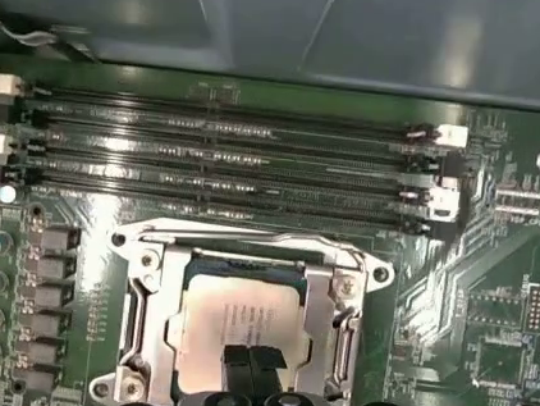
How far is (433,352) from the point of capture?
0.19 m

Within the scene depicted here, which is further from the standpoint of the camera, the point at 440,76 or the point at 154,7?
the point at 440,76

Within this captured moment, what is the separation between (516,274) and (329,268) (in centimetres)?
6.7

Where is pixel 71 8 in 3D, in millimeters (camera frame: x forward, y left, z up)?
(129, 53, 52)

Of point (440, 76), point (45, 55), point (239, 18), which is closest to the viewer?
point (239, 18)

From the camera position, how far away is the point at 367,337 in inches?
7.45

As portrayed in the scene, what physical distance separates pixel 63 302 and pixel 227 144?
8.3 centimetres

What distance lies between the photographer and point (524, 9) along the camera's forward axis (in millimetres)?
94

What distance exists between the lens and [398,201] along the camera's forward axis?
18.2cm

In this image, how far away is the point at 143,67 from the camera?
18.0 centimetres

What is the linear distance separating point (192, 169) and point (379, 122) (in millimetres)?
68

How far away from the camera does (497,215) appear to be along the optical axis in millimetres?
188

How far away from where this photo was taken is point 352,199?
18.3 centimetres

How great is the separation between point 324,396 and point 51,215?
11.7 cm

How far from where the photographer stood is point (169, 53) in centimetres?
17.1

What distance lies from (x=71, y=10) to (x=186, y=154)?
2.58 inches

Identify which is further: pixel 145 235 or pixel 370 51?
pixel 145 235

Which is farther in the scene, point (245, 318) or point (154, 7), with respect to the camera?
point (245, 318)

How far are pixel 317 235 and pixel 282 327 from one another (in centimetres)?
3.4

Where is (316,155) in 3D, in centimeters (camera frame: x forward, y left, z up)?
(18.2, -1.6, 1.7)

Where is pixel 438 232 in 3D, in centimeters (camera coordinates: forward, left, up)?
(17.4, -5.5, -0.9)

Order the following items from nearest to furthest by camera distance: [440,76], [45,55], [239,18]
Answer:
[239,18]
[440,76]
[45,55]

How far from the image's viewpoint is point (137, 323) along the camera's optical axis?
0.18 m
